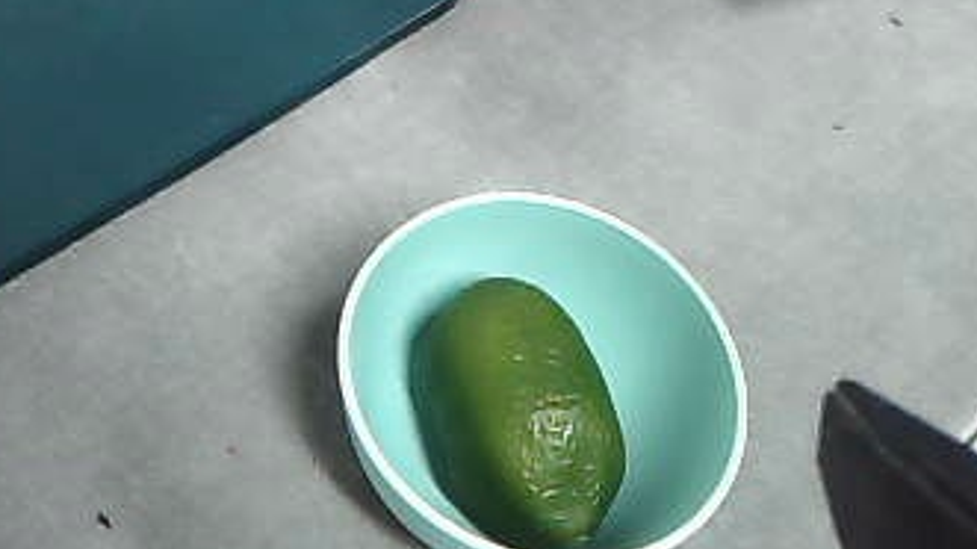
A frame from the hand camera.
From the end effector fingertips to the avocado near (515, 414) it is 275 millimeters.
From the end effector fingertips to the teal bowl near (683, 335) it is 312 millimeters.
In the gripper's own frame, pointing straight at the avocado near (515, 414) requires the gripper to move down.
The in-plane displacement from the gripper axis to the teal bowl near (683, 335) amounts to 100 millimeters to the right and 142 millimeters down.
